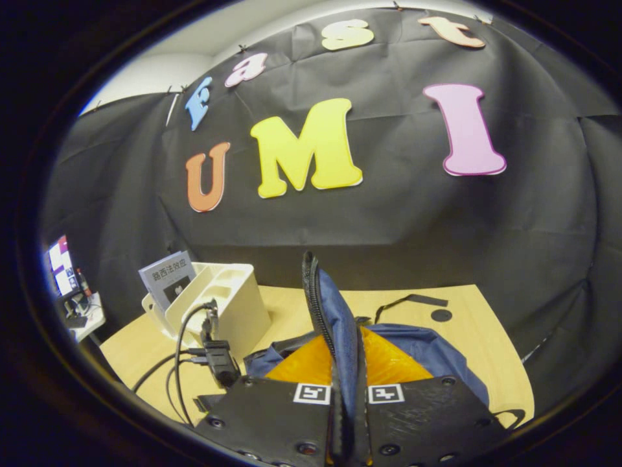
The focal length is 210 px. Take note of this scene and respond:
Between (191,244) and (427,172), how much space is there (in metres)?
1.007

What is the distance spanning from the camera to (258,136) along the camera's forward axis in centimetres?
65.3

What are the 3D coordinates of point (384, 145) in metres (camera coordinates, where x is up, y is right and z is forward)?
(0.259, 0.175, 0.476)

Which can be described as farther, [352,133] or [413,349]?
[352,133]

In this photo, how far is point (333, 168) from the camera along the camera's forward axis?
55.7 cm

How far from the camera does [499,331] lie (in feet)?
0.920

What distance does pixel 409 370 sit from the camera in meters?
0.071

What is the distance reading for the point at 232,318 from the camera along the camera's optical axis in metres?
0.373

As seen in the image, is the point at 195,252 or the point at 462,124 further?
the point at 195,252

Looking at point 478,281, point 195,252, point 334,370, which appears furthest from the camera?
point 195,252

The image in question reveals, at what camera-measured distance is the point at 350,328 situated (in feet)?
0.378

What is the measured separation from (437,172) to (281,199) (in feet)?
1.473

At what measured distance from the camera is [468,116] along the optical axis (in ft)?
1.062

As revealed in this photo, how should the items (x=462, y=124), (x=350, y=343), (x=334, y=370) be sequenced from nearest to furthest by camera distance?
(x=334, y=370) < (x=350, y=343) < (x=462, y=124)

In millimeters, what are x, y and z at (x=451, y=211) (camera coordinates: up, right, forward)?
(70, 337, 433)

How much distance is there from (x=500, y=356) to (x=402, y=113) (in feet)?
2.233

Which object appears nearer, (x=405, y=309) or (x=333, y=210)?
(x=405, y=309)

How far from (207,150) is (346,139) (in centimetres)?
61.9

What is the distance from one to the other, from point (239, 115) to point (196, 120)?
35.4 cm

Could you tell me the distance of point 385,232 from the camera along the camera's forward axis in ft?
1.717

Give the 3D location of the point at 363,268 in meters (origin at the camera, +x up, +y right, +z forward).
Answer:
(-0.110, 0.150, 0.586)

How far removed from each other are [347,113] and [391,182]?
0.260 metres

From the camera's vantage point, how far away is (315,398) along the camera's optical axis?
2.15 inches
